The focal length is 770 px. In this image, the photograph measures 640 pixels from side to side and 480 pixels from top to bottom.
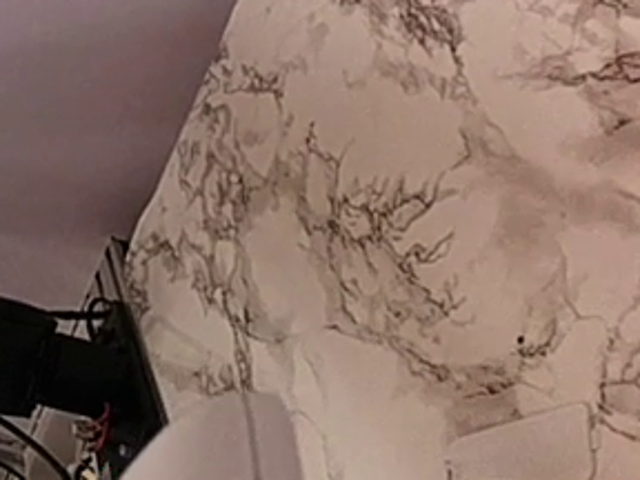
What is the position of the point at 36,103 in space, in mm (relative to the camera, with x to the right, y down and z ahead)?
(-269, -131, 689)

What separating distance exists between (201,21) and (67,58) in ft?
0.440

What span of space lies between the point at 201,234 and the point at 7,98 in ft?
0.874

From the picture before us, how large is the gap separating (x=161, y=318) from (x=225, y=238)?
0.343ft

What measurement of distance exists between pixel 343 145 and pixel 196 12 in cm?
35.3

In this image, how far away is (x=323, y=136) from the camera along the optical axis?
451 mm

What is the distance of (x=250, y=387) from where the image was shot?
434 millimetres

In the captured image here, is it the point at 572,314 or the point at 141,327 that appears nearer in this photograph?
the point at 572,314

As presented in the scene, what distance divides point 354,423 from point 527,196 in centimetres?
12.7

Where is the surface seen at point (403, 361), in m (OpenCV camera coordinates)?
(0.037, 0.052, 0.327)

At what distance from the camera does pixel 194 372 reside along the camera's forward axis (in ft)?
1.662

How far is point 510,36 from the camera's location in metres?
0.325

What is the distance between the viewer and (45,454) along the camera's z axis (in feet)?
2.188

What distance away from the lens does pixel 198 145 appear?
63.9 centimetres

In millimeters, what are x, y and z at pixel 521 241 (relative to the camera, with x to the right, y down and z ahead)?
(77, 1, 287)

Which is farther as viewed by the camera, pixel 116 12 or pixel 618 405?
pixel 116 12

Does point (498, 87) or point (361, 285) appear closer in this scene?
point (498, 87)

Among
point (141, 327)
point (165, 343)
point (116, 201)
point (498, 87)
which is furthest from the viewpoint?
point (116, 201)

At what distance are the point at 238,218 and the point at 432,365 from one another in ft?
0.789

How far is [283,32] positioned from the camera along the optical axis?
55.0 centimetres

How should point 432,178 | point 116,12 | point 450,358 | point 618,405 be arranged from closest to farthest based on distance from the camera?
point 618,405, point 450,358, point 432,178, point 116,12

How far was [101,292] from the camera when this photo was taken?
761 millimetres

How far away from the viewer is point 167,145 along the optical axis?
2.469ft
